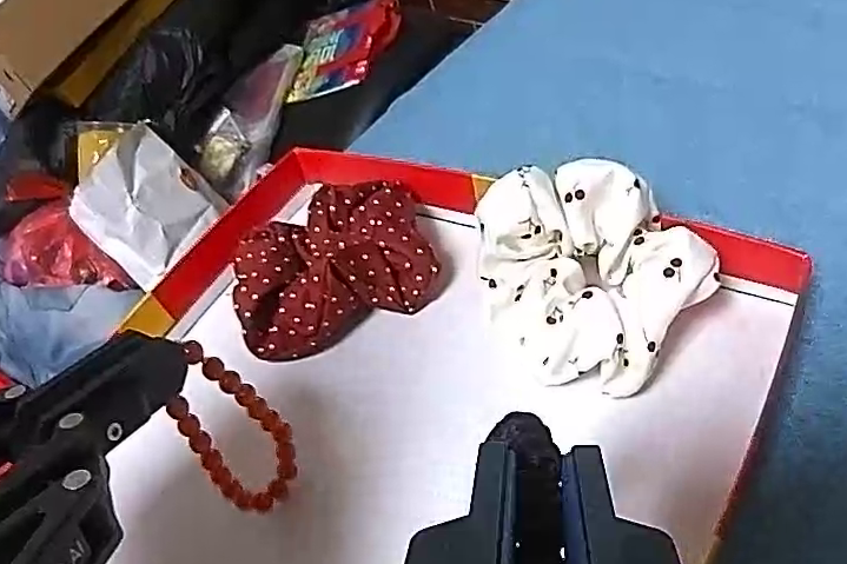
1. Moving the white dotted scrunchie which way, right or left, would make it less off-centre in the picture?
left
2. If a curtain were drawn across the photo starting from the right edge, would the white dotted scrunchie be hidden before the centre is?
yes
